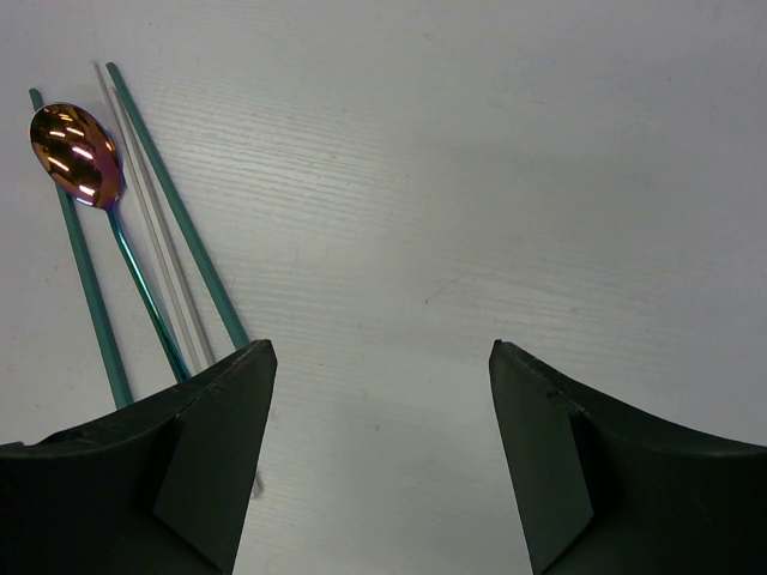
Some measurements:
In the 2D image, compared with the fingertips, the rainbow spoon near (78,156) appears higher.
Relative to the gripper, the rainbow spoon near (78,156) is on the left.
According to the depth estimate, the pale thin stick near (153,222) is 25.1 centimetres from the camera.
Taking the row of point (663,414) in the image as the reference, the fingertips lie above it.
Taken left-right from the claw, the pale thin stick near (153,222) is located 12.1 centimetres left.
